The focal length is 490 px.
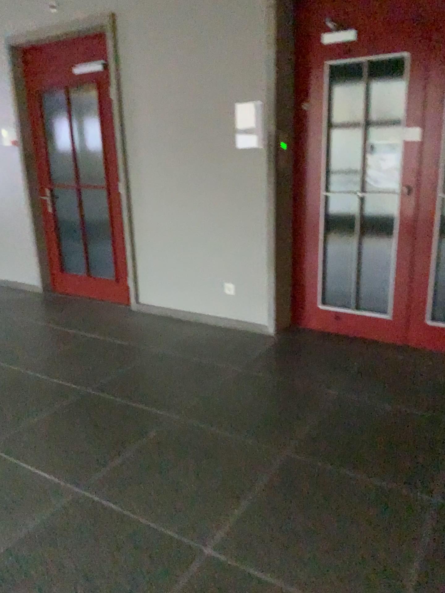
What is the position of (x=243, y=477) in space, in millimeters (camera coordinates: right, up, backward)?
(97, -836, -2199)

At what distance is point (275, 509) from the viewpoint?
1.99m

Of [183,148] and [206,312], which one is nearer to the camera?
[183,148]

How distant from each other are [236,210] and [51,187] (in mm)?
2232

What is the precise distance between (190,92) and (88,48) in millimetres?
1155

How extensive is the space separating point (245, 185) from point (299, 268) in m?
0.77

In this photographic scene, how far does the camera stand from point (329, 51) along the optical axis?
11.0 ft

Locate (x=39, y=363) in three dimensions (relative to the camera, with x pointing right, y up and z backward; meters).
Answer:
(-1.28, -0.52, -3.45)

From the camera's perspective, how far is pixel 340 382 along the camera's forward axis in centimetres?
306

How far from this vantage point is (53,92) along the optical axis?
15.0 ft

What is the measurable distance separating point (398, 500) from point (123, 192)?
3257mm

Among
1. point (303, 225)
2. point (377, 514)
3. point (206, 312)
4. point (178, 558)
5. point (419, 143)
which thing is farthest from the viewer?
point (206, 312)

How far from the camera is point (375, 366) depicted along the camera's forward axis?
10.7 ft

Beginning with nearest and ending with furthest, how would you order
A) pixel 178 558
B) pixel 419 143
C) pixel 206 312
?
pixel 178 558
pixel 419 143
pixel 206 312

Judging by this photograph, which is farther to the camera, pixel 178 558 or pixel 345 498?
pixel 345 498

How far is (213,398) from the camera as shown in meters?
2.91

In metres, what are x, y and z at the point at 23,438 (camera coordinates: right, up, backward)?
(-1.03, -0.77, -2.56)

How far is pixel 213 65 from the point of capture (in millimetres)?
3570

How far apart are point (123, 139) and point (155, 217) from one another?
0.72 meters

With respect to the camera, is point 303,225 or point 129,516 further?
point 303,225

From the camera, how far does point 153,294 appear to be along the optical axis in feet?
14.5

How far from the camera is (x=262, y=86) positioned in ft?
11.2

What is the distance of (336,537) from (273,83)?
2776 mm
